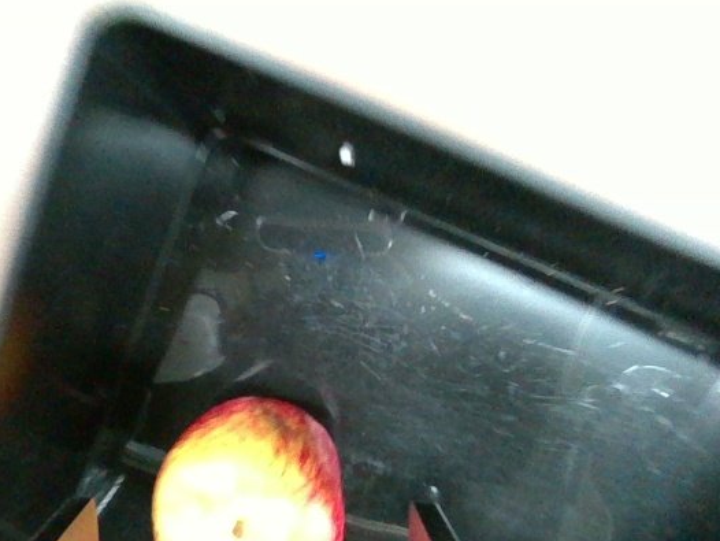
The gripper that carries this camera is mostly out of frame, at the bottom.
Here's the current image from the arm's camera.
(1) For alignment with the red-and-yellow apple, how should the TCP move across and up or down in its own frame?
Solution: About 0.2 centimetres to the left and 0.2 centimetres up.
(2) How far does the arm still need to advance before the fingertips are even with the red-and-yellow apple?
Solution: 1.0 centimetres.
